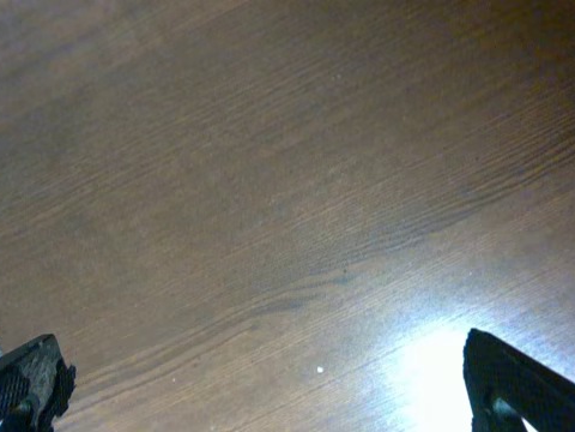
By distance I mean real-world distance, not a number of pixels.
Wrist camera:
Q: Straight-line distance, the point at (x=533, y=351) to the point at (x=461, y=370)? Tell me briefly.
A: Roughly 34.5 cm.
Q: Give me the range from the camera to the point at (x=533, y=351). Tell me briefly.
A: Roughly 37.4 cm.
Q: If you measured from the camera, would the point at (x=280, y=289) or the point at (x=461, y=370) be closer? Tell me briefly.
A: Should be the point at (x=461, y=370).
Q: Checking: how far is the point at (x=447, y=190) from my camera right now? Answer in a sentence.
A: That's 37.4 cm.
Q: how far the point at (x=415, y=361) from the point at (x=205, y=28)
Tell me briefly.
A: Straight line: 36.4 cm.
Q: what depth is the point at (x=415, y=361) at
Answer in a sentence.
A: It's roughly 36.2 cm from the lens.
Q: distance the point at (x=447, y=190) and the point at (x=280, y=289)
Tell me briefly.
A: approx 17.9 cm
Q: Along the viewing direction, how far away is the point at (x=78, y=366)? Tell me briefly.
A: Somewhere near 33.2 cm.
